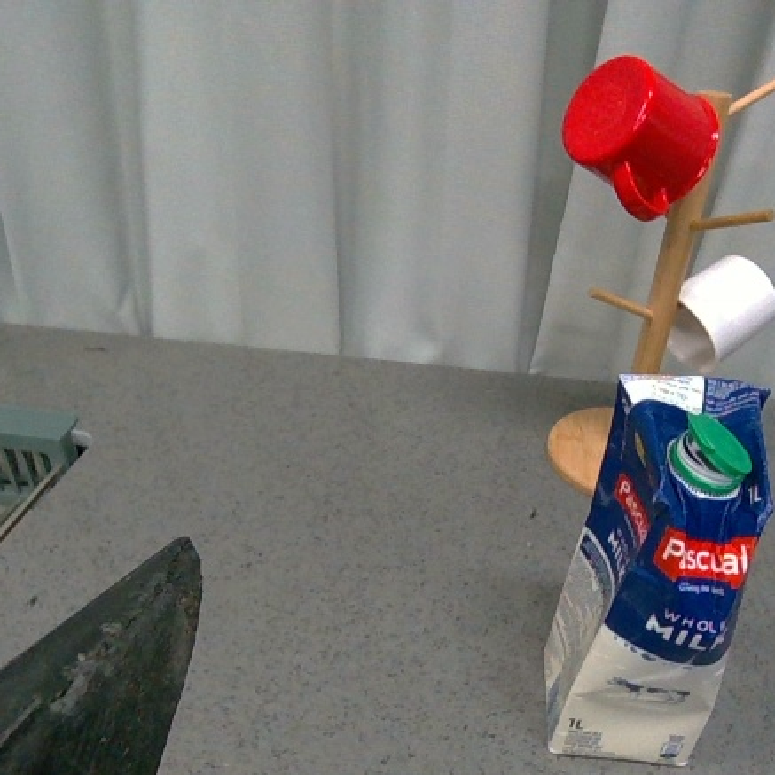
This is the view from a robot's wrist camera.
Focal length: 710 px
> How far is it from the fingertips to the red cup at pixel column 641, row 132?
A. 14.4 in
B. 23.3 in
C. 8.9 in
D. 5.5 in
A
